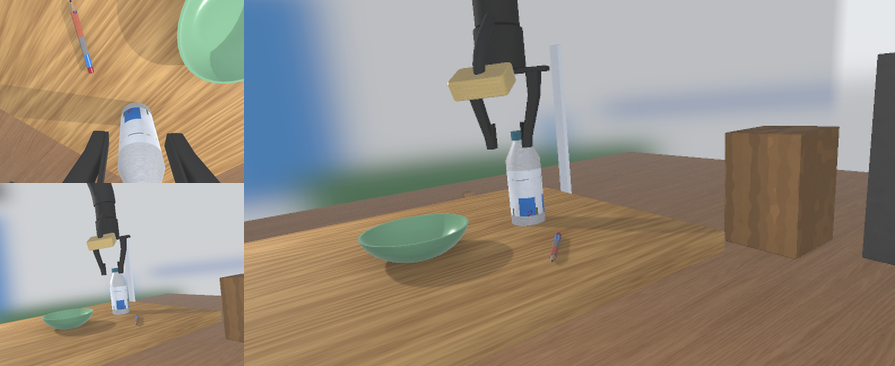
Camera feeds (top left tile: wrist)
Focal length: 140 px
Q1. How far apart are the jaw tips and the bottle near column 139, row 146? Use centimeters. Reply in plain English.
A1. Straight-line range from the fingertips to the bottle near column 139, row 146: 5.9 centimeters.

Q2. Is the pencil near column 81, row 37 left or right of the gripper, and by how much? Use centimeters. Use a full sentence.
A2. The left/right displacement of the pencil near column 81, row 37 relative to the tool tip is 6.8 centimeters to the left.

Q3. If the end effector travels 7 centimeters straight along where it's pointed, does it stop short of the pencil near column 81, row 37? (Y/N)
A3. Y.

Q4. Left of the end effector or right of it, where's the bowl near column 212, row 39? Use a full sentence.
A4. The bowl near column 212, row 39 is positioned to the gripper's right.

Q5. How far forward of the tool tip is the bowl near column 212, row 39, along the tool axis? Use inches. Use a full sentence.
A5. The axial distance from the jaws to the bowl near column 212, row 39 is 4.9 inches.

